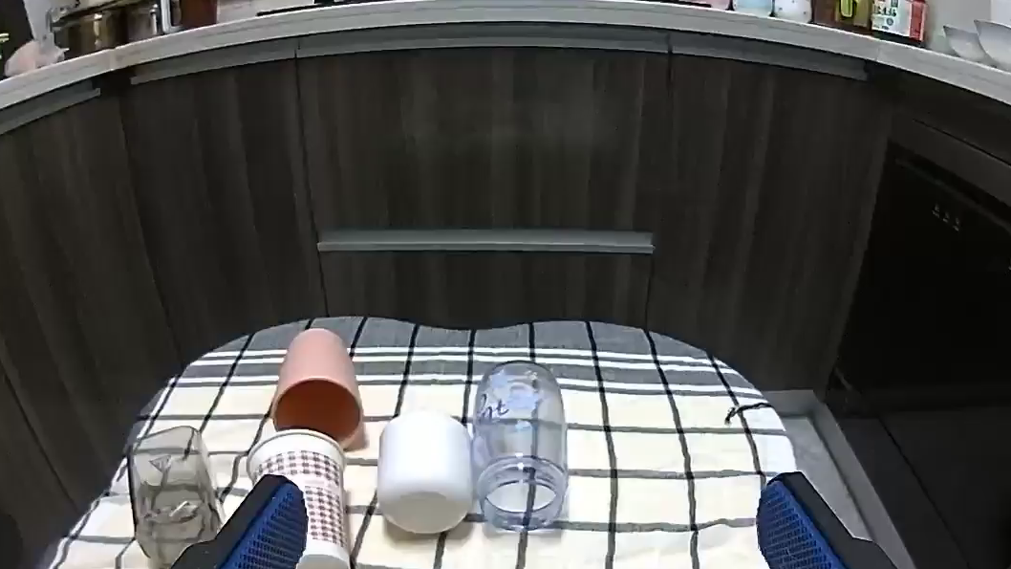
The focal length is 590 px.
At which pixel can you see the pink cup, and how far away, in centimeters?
[320, 392], 43 centimetres
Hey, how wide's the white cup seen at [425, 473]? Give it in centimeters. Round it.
I'd estimate 6 centimetres.
